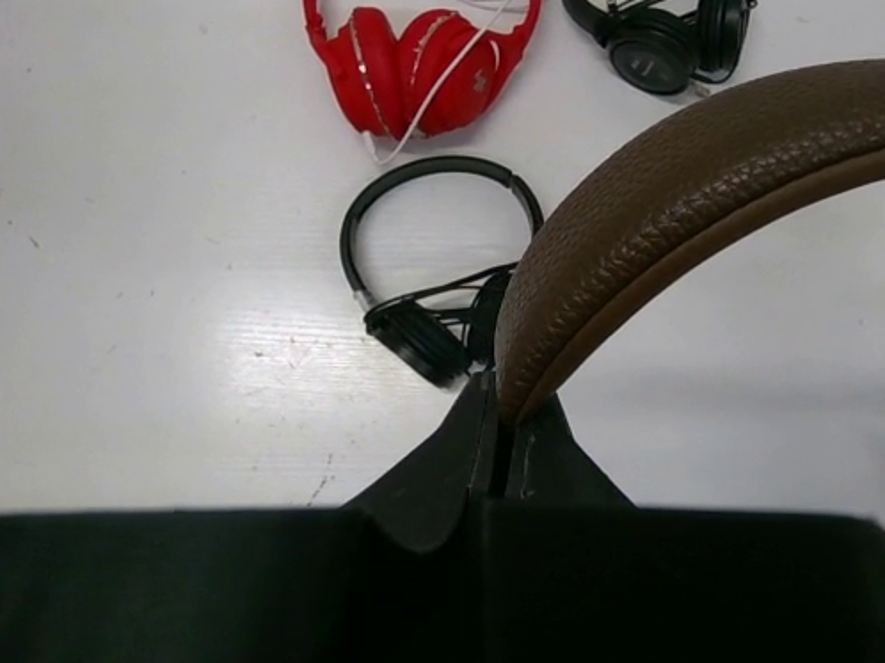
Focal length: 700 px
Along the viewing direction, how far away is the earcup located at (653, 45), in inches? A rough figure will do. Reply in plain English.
The earcup located at (653, 45) sits about 20 inches away.

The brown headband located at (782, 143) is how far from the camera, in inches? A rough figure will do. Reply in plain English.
That's 4 inches.

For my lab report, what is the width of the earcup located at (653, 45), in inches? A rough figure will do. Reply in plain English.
The earcup located at (653, 45): about 3 inches.

